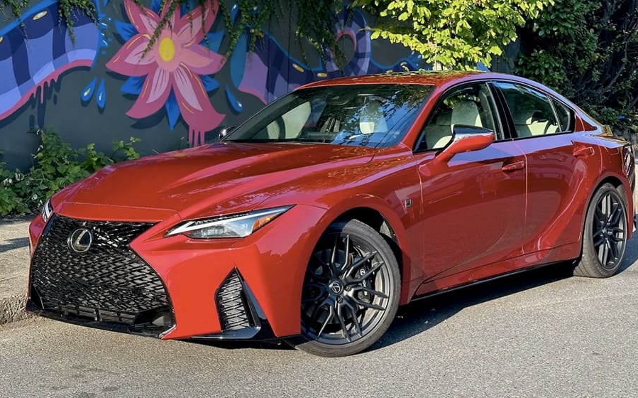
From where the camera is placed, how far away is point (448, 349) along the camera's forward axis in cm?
496

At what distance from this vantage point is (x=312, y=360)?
4.70m

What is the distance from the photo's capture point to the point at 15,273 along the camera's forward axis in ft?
20.2

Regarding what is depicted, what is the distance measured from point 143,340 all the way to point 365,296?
1.33m

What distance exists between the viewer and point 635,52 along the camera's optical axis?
57.6 feet

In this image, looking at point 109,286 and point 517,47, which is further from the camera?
point 517,47

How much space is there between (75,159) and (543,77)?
9.42 metres

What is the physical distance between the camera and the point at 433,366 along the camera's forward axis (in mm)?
4647

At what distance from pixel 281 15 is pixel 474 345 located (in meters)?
7.69

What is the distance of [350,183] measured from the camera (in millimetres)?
4734

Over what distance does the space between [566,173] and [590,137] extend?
62 centimetres

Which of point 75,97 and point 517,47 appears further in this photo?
point 517,47

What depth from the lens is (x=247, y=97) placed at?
11.5 m

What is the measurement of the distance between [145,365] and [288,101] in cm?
242

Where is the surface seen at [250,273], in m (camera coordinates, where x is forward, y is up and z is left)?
(4.23, -0.36, 0.33)

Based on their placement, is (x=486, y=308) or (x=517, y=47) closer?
(x=486, y=308)

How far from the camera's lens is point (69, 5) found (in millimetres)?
9464

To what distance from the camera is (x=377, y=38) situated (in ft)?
43.9

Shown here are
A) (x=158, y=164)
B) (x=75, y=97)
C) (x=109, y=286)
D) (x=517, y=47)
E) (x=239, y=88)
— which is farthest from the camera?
(x=517, y=47)

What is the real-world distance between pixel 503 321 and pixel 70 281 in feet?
8.84

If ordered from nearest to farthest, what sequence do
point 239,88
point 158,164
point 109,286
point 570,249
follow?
point 109,286 → point 158,164 → point 570,249 → point 239,88

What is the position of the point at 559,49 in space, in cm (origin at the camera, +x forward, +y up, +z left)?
(1620, 276, -444)

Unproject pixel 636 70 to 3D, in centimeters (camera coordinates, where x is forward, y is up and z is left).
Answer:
(1767, 259, -639)
